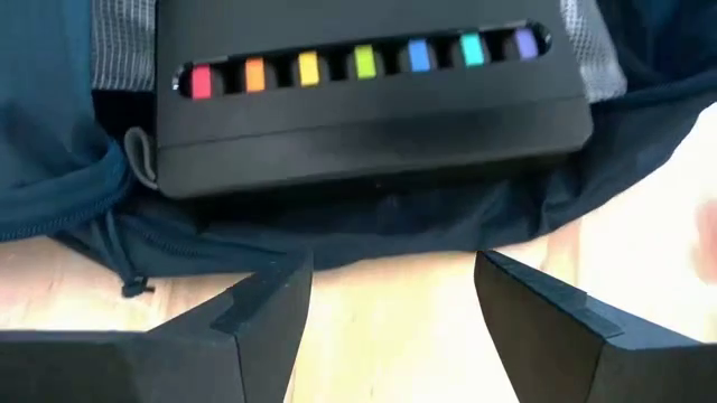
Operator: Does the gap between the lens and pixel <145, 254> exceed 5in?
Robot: yes
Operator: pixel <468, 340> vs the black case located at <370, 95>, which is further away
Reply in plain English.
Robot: The more distant is pixel <468, 340>.
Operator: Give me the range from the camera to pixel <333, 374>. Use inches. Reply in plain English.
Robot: 6.8in or so.
